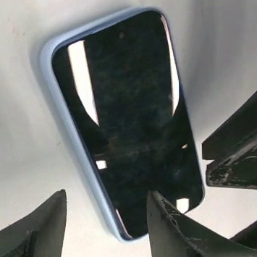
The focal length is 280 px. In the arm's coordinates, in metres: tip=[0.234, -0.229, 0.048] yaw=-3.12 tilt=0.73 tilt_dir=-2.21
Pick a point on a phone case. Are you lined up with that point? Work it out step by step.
Phone case: pixel (64, 108)
Going straight down, the gripper lands at: (74, 172)
Gap right in the image ≈ -0.007 m
Gap up in the image ≈ 0.043 m
Image right, in the arm's axes = (cos(yaw), sin(yaw)) = (cos(-3.12), sin(-3.12)) = (-1.000, -0.022)
Image up, in the arm's axes = (-sin(yaw), cos(yaw)) = (0.022, -1.000)
Move = gap right × image right + gap up × image up = -0.007 × (-1.000, -0.022) + 0.043 × (0.022, -1.000) = (0.008, -0.043) m
Goal = tip + move = (0.234, -0.229) + (0.008, -0.043) = (0.242, -0.272) m
Length of the move = √(0.008² + (-0.043)²) = 0.044 m
Lined up (within 0.02 m)? 0.044 ≥ 0.02, so no
